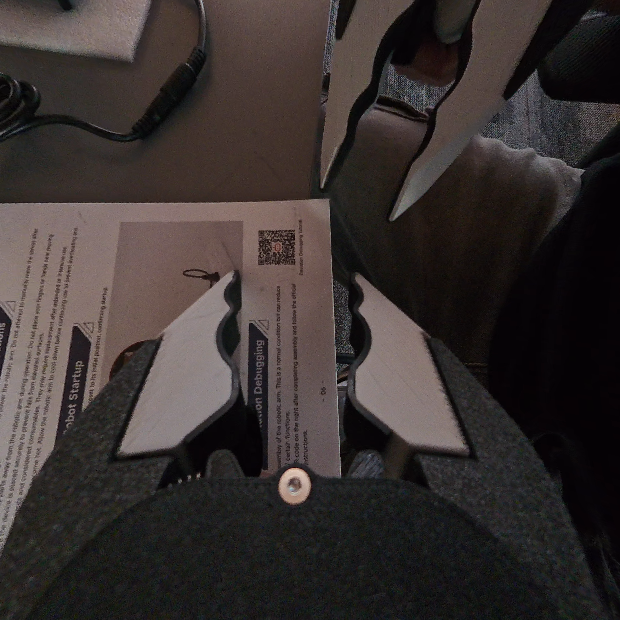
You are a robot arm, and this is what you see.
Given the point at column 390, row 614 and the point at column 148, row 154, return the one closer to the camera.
The point at column 390, row 614.
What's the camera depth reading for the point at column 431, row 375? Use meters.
The depth is 0.08 m.
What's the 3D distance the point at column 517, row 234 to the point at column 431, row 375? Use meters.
Roughly 0.27 m in a straight line.
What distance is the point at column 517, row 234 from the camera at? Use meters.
Its depth is about 0.28 m.
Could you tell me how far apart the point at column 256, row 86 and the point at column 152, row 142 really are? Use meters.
Roughly 0.07 m.
